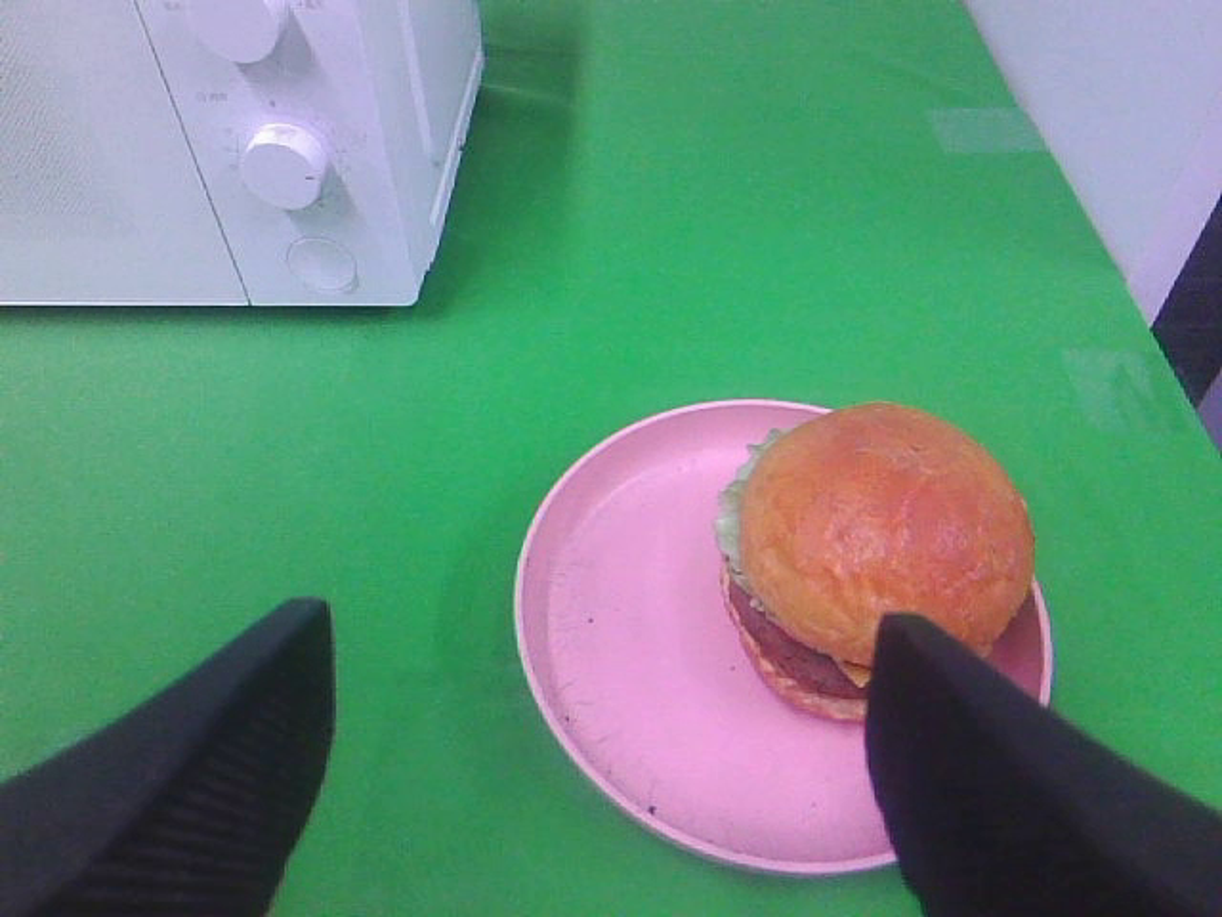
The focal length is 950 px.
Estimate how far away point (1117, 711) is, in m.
0.371
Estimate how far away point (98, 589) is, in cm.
41.7
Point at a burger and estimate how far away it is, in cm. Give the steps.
Pixel: (869, 545)
Edge pixels: (733, 620), (1008, 476)
Apparent size = √((1008 − 733)² + (620 − 476)²) = 310 px
Physical size ≈ 11.2 cm
Depth = focal length × physical size / apparent size = 950 × 11.2 / 310 = 34.3 cm
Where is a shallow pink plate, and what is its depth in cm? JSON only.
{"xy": [629, 652], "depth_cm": 38.5}
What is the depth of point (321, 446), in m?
0.470
